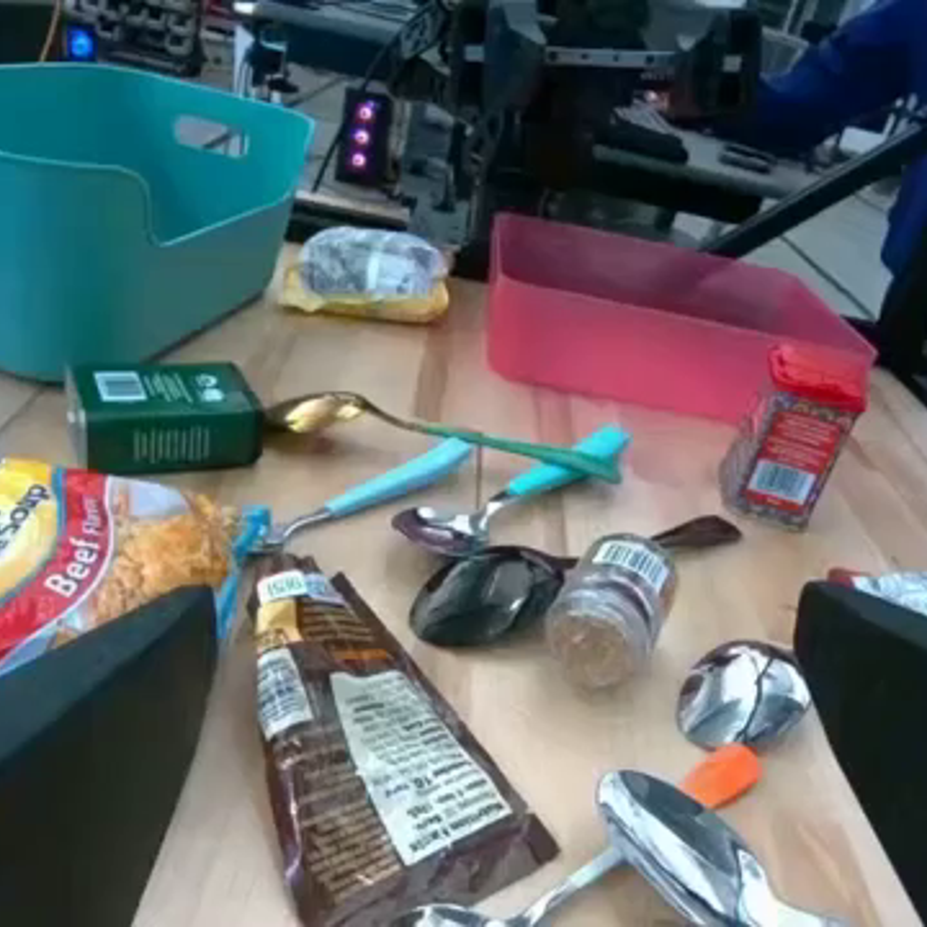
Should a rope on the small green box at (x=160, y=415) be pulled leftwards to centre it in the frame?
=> No.
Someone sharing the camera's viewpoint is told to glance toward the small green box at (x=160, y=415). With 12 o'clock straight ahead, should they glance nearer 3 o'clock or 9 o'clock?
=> 9 o'clock.
